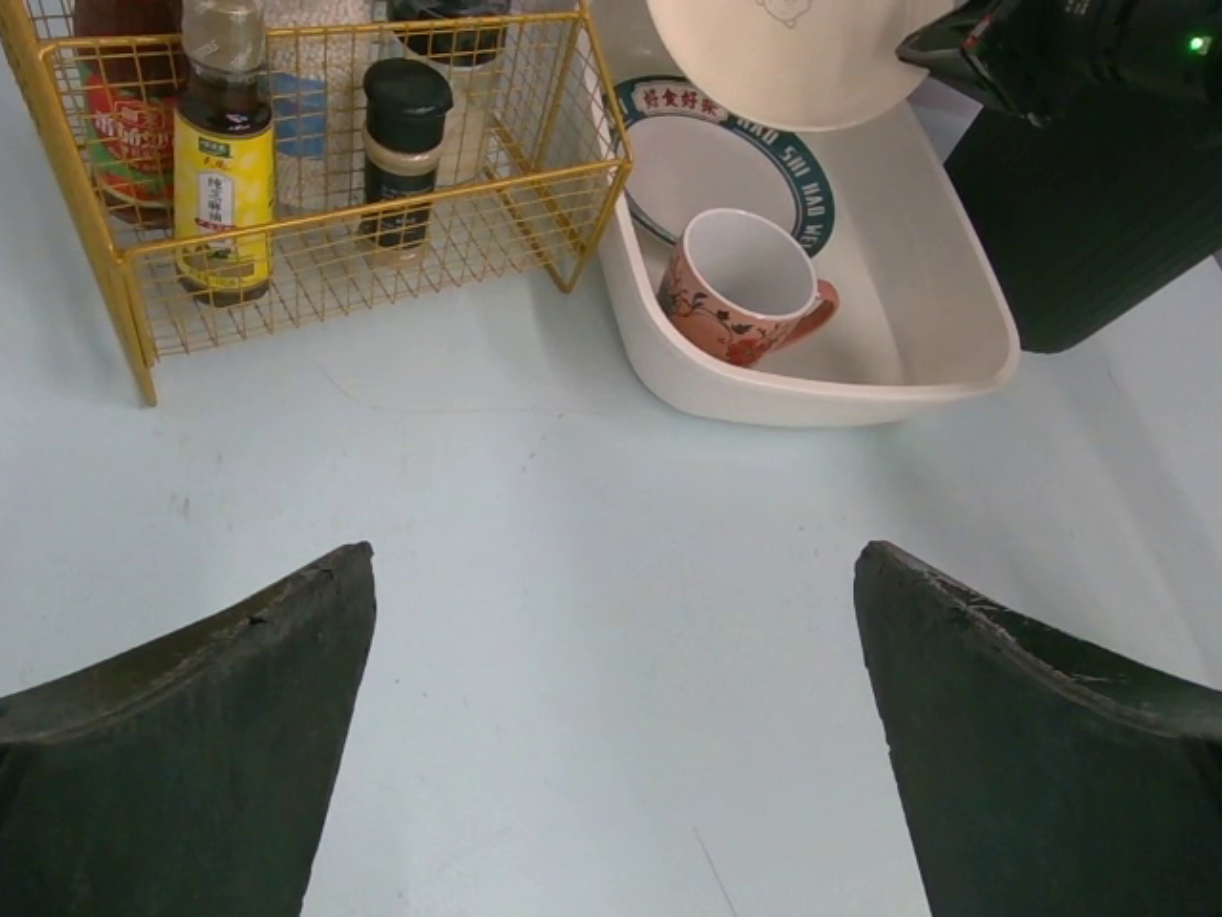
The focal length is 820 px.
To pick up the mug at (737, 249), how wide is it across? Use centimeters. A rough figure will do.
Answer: 9 centimeters
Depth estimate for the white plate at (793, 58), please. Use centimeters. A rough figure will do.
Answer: 52 centimeters
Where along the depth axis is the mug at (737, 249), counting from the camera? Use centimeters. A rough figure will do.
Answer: 48 centimeters
